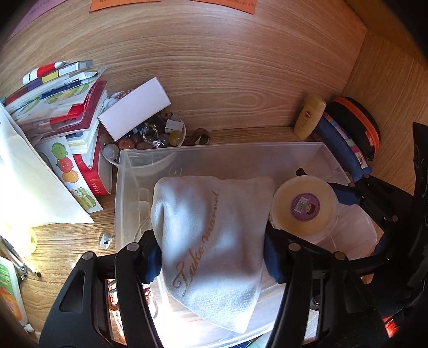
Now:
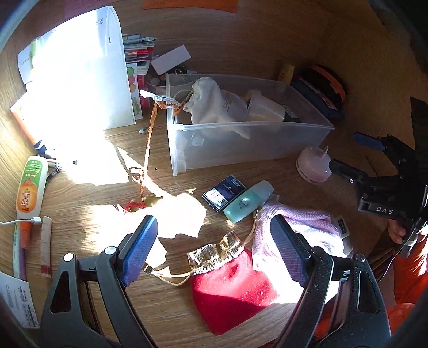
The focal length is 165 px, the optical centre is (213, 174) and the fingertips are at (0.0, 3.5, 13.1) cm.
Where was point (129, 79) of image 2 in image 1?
[62, 165]
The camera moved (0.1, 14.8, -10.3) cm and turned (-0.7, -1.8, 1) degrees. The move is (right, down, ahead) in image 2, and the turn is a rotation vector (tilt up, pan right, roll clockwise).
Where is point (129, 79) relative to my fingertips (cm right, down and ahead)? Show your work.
In image 1: (62, 165)
Lens distortion: too large to triangulate
Depth ~ 21.4 cm
Right of the camera ~ -14.1 cm
Down from the camera ~ -15.6 cm
From the fingertips = (right, down, depth) - fingertips = (-14.1, -15.6, 21.4) - (0.0, 3.5, 13.1) = (-14.1, -19.1, 8.3) cm
Is that point where the fingertips would close? no
